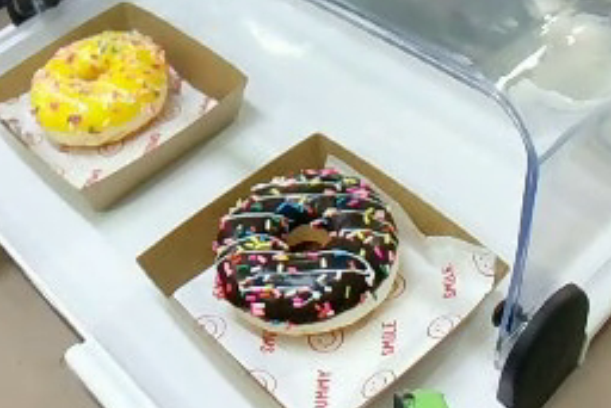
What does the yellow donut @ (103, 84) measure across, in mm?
My estimate is 86 mm.

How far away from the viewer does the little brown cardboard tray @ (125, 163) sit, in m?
The little brown cardboard tray @ (125, 163) sits about 0.514 m away.

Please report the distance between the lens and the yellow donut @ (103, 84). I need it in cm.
Close to 51.8 cm.

